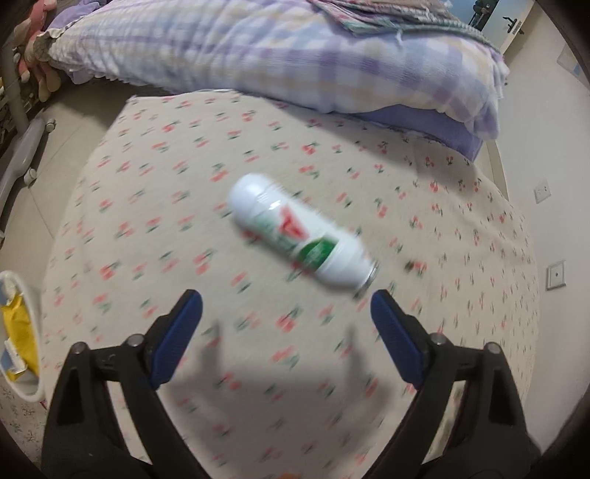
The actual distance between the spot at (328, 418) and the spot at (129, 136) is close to 13.5 inches.
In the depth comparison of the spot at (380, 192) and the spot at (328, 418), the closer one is the spot at (328, 418).
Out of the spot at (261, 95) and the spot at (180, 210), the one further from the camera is the spot at (261, 95).
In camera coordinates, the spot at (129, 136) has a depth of 7.9 inches.
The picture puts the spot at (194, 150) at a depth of 7.7 inches.
